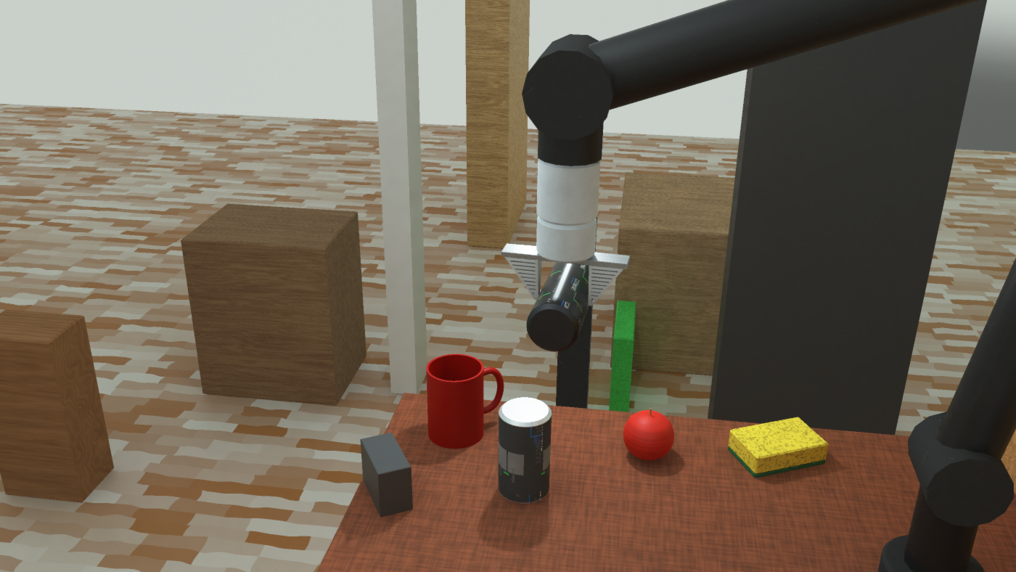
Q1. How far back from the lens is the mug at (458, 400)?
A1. Approx. 126 cm

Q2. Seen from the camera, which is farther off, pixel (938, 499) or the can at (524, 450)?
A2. The can at (524, 450)

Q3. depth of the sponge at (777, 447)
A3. Approx. 125 cm

